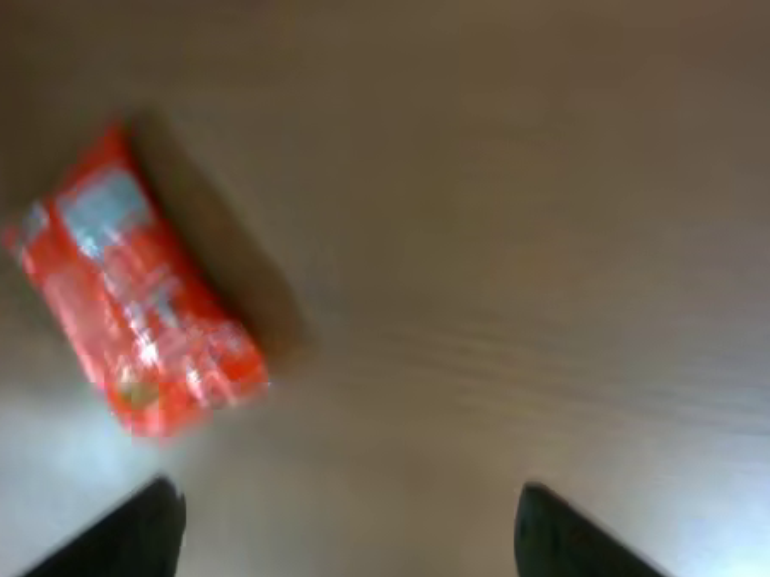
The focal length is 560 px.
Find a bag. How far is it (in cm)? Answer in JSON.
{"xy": [169, 357], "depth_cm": 29.9}
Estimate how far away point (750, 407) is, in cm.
23.5
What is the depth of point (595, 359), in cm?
25.3
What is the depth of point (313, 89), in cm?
27.3
